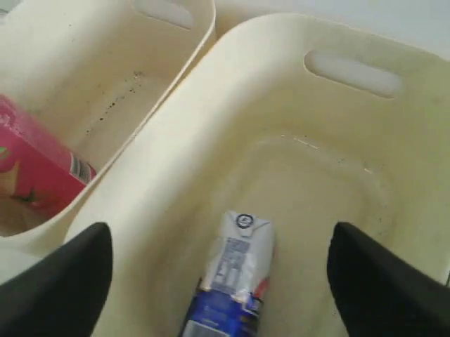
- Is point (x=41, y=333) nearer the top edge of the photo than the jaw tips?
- No
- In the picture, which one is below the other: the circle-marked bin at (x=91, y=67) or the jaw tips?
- The jaw tips
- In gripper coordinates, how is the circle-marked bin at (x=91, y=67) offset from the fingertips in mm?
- Left: 143 mm / up: 28 mm / forward: 298 mm
